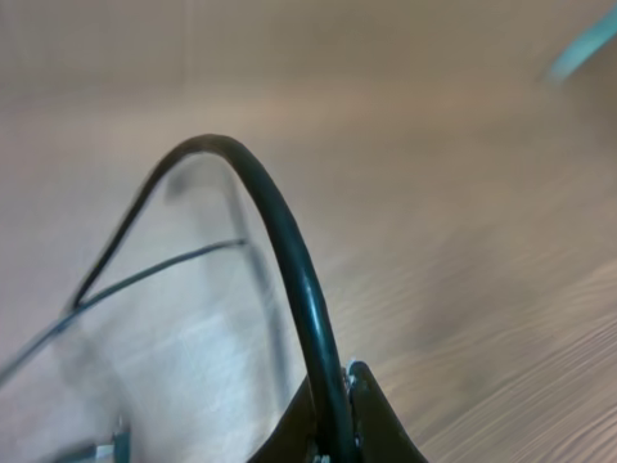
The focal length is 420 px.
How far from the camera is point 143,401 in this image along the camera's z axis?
363mm

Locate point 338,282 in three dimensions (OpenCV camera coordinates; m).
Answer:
(0.033, 0.055, 0.452)

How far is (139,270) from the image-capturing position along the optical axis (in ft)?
1.312

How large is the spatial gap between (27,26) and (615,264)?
771mm

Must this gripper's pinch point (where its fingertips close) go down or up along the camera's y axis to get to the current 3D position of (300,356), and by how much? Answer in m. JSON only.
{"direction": "down", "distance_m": 0.089}

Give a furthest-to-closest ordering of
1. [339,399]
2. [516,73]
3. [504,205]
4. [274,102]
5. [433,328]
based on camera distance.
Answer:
1. [516,73]
2. [504,205]
3. [274,102]
4. [433,328]
5. [339,399]

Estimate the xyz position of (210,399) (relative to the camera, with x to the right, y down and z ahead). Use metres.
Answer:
(-0.086, 0.148, 0.377)

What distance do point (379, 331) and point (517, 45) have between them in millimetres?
552

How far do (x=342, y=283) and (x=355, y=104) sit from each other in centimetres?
24.5

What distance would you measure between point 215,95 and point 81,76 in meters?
0.133

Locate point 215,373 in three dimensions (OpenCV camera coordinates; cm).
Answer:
(-8.3, 12.8, 38.6)

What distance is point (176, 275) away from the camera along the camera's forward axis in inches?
16.04

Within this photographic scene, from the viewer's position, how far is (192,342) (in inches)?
15.35

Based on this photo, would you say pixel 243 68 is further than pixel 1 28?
Yes

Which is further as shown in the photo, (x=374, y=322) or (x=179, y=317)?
(x=374, y=322)

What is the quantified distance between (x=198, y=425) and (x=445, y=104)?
51.6 cm

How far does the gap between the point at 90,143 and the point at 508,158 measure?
0.541 metres

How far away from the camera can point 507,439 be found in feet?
1.445

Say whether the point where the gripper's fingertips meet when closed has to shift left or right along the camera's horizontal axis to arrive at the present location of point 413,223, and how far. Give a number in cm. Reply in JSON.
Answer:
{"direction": "right", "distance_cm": 12.2}

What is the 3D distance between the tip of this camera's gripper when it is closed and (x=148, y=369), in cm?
32.5

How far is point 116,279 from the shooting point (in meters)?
0.392

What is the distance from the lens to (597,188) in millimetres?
639

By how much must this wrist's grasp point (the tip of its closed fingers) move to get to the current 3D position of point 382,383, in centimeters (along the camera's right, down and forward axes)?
(6.9, 12.3, 33.0)

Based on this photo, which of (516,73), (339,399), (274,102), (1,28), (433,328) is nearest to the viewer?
(339,399)

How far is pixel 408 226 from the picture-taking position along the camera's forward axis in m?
0.503

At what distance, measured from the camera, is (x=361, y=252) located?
18.60 inches

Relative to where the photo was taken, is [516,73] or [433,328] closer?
[433,328]
